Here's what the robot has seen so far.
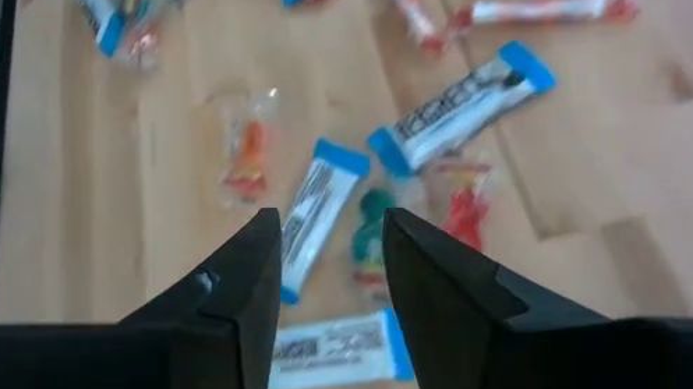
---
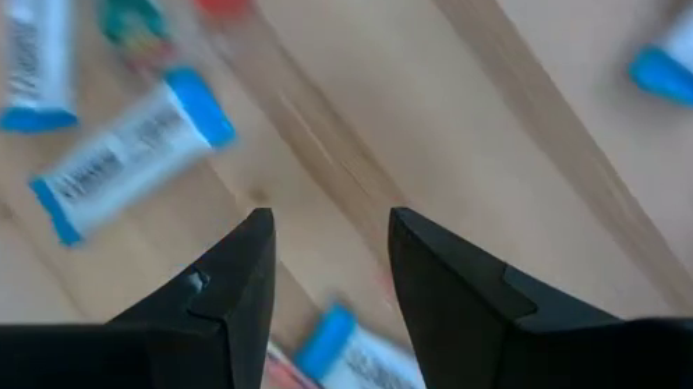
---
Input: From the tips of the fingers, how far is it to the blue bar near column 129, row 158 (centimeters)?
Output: 11.3
